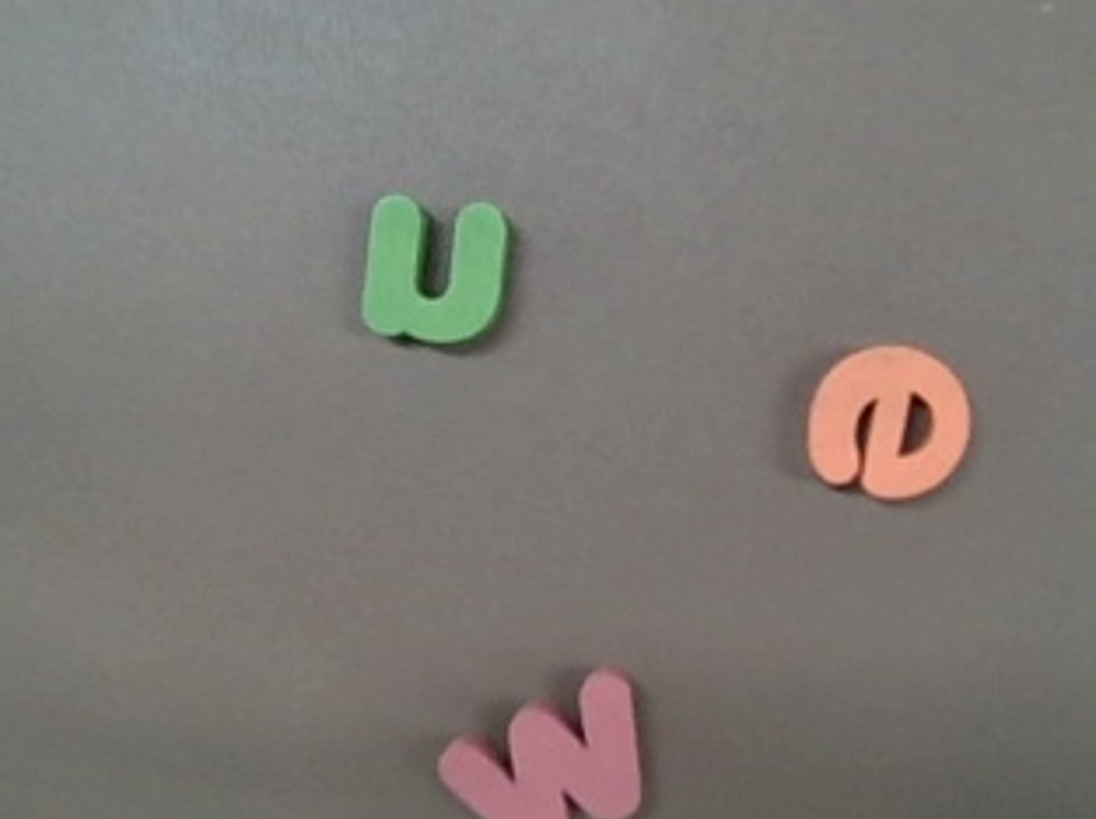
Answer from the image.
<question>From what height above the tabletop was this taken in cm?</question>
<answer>The camera is at 23.7 centimetres.</answer>
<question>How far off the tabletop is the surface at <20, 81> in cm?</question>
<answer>Its height is 0.0 centimetres.</answer>
